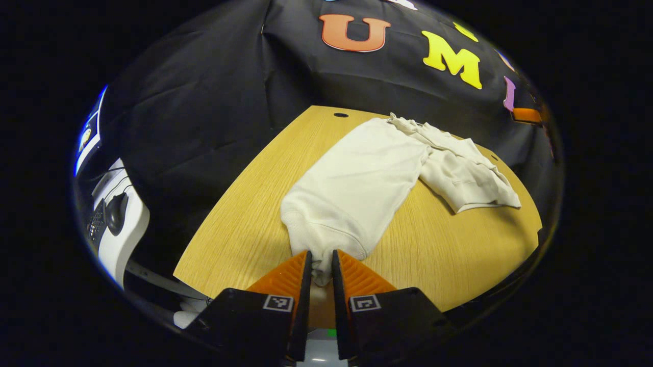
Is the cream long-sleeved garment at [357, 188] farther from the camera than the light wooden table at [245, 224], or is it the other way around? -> The cream long-sleeved garment
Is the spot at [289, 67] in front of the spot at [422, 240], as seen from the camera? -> No
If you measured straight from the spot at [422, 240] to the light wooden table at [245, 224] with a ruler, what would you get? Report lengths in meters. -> 0.205 m
